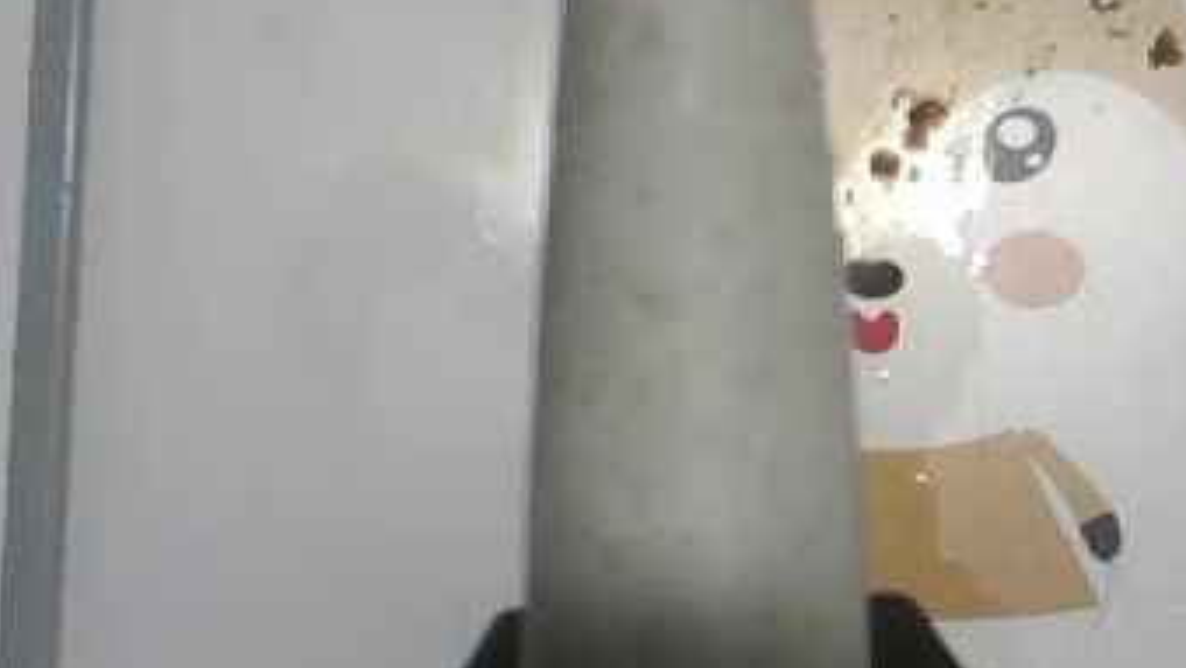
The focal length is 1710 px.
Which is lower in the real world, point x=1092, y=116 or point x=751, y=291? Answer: point x=1092, y=116
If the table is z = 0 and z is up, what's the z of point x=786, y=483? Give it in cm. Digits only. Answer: 14.3
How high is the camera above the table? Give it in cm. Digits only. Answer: 23.7
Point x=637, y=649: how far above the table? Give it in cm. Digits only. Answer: 14.7
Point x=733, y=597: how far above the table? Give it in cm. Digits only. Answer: 14.6
